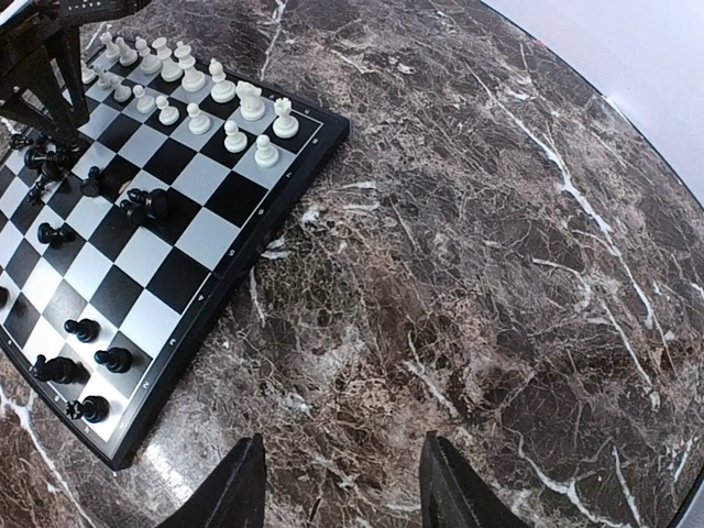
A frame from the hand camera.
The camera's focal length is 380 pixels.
Measured from the camera, the spot at x=549, y=509 is 19.0 cm away.
The distance from the spot at x=408, y=364 to the spot at x=549, y=509 is 14.7 cm.
Comparing the spot at x=647, y=199 and the spot at x=408, y=364, the smaller distance from the camera belongs to the spot at x=408, y=364.
Judging by eye, the spot at x=502, y=131 is 27.9 cm from the camera.
The spot at x=354, y=475 has a depth from the camera of 19.9 cm.
The distance between the lens and the spot at x=46, y=244 is 22.0 cm.
Looking through the camera, the spot at x=322, y=366 is about 21.9 cm away.
